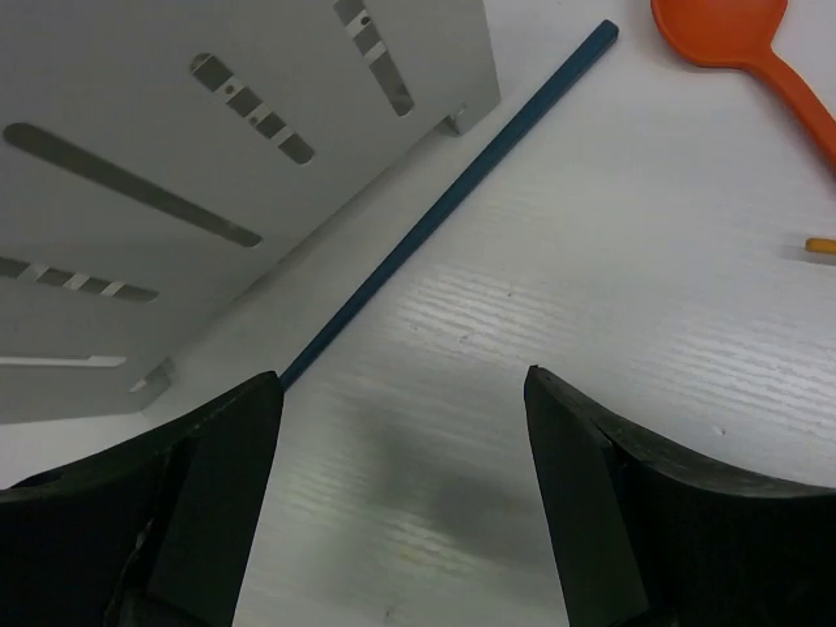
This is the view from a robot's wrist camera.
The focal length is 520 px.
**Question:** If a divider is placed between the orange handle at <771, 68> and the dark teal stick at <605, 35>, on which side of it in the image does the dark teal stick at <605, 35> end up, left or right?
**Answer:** left

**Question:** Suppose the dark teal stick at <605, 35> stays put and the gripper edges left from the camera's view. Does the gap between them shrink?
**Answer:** no

